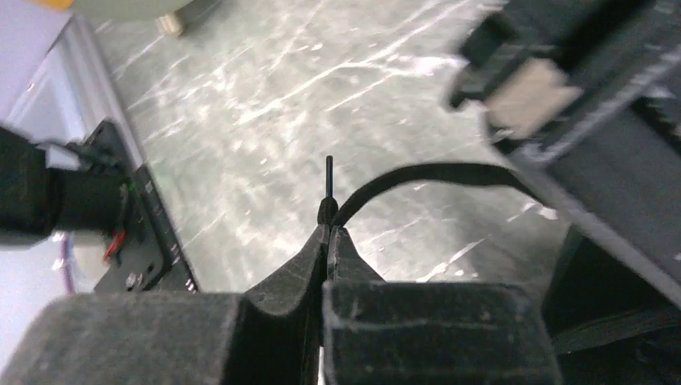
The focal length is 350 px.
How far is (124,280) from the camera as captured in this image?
0.337 m

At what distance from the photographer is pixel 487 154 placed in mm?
212

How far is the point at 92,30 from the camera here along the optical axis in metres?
0.442

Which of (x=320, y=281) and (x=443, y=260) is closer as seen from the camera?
(x=320, y=281)

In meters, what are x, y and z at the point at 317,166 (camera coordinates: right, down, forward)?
(-0.022, -0.019, 0.266)

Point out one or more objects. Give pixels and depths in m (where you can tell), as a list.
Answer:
- lace [434, 170]
- stiff aglet [328, 170]
- tabletop [240, 104]: 0.310 m

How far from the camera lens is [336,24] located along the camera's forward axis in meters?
0.273

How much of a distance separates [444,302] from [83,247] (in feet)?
1.520

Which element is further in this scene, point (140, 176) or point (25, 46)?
point (25, 46)

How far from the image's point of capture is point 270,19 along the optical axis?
1.003 feet

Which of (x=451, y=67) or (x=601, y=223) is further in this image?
(x=451, y=67)

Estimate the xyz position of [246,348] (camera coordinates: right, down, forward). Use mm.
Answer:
(-11, 18, 39)

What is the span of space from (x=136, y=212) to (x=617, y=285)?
0.376m

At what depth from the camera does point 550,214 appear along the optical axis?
193 mm

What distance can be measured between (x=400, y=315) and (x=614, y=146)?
0.061 metres

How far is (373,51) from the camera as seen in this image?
255 mm

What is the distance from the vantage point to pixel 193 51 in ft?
1.141

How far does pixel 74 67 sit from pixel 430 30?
46.5 centimetres
